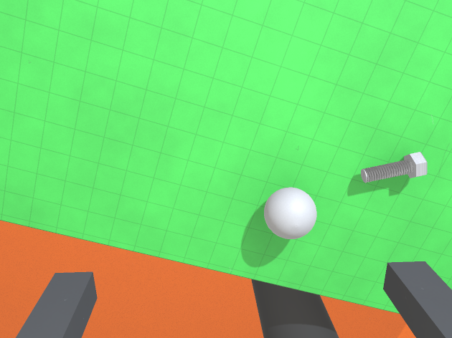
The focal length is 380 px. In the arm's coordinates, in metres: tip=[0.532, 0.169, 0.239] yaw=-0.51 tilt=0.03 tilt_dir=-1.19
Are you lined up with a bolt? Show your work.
Bolt: pixel (397, 168)
Going straight down, the gripper lands at: (216, 140)
Gap right in the picture ~ 0.143 m
Gap up in the picture ~ -0.026 m
Picture right, in the arm's axes = (cos(yaw), sin(yaw)) = (cos(-0.51), sin(-0.51)) = (0.873, -0.488)
Picture up, in the arm's axes = (-sin(yaw), cos(yaw)) = (0.488, 0.873)
Move = gap right * picture right + gap up * picture up = 0.143 * (0.873, -0.488) + (-0.026) * (0.488, 0.873) = (0.112, -0.092) m
New position = tip + move = (0.532, 0.169) + (0.112, -0.092) = (0.644, 0.077) m
Length of the move = sqrt(0.112**2 + (-0.092)**2) = 0.145 m
Lined up (within 0.02 m)? 0.145 >= 0.02, so no
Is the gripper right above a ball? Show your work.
Ball: pixel (290, 213)
Going straight down, the gripper lands at: (216, 140)
Gap right in the picture ~ 0.052 m
Gap up in the picture ~ -0.048 m
Picture right, in the arm's axes = (cos(yaw), sin(yaw)) = (cos(-0.51), sin(-0.51)) = (0.873, -0.488)
Picture up, in the arm's axes = (-sin(yaw), cos(yaw)) = (0.488, 0.873)
Move = gap right * picture right + gap up * picture up = 0.052 * (0.873, -0.488) + (-0.048) * (0.488, 0.873) = (0.022, -0.067) m
New position = tip + move = (0.532, 0.169) + (0.022, -0.067) = (0.554, 0.102) m
Length of the move = sqrt(0.022**2 + (-0.067)**2) = 0.071 m
Lined up (within 0.02 m)? 0.071 >= 0.02, so no
